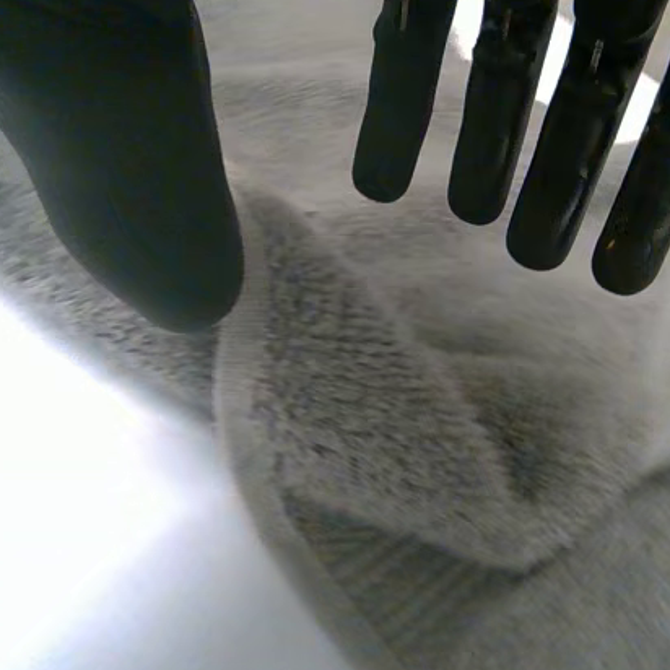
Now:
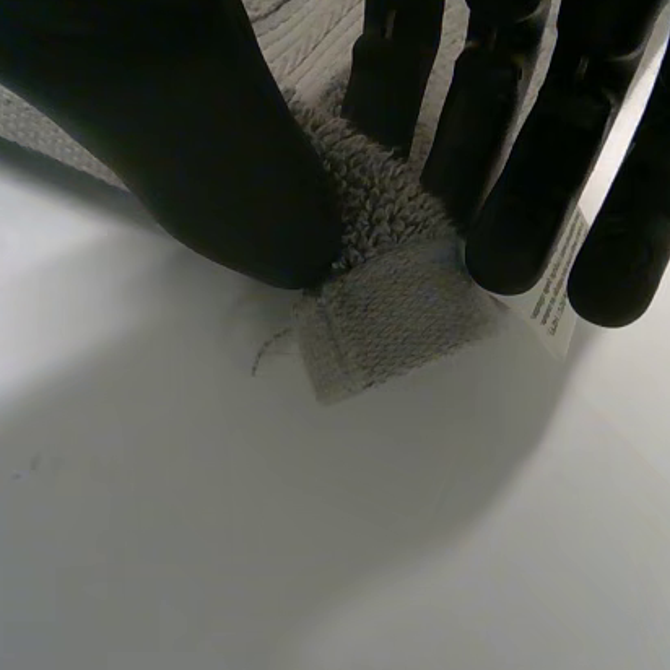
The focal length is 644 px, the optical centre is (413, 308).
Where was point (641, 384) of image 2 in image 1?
out of view
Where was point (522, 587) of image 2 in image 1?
out of view
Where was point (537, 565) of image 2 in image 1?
out of view
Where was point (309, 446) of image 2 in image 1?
out of view
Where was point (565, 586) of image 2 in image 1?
out of view
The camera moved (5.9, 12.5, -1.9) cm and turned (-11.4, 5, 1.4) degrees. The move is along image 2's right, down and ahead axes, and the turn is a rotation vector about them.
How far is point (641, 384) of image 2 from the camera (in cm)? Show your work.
Match in image 1: out of view, so can't triangulate
Depth by eye ≈ 16.8 cm
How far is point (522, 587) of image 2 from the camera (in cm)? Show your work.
Match in image 1: out of view, so can't triangulate
Depth by eye ≈ 12.8 cm
